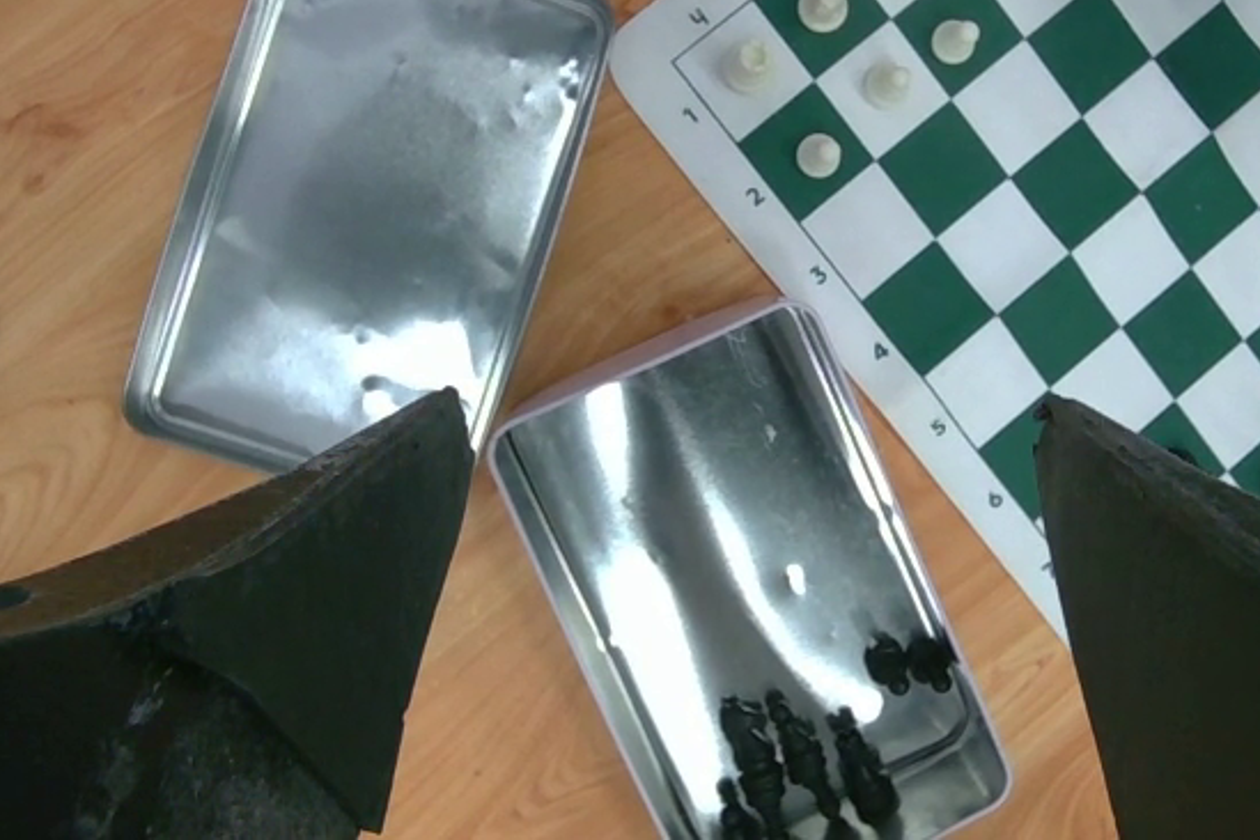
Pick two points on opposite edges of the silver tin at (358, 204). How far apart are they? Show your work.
Actual size ≈ 12.1 cm
Edges: (197, 152), (542, 265)
Apparent size = √((542 − 197)² + (265 − 152)²) = 363 px
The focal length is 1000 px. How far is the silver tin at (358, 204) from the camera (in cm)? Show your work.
Distance = focal length × actual size ÷ apparent size = 1000 × 12.1 ÷ 363 = 33.3 cm
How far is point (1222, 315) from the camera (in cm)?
39.0
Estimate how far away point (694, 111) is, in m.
0.360
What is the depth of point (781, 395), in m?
0.368
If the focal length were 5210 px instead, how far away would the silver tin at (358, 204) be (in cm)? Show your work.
Distance = focal length × actual size ÷ apparent size = 5210 × 12.1 ÷ 363 = 173.7 cm
